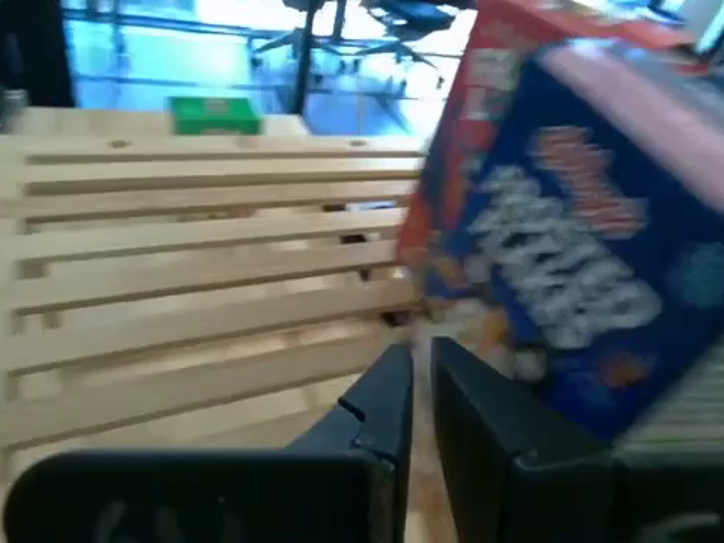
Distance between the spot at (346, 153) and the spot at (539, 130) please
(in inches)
Around 7.6 in.
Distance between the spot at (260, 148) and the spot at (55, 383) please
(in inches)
Around 6.9 in.
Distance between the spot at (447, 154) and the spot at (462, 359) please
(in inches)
Around 4.6 in.
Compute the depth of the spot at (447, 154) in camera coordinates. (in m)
About 0.189 m.
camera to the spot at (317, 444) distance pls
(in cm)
It's roughly 6.1 cm from the lens.
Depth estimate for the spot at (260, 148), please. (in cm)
About 29.1 cm from the camera.
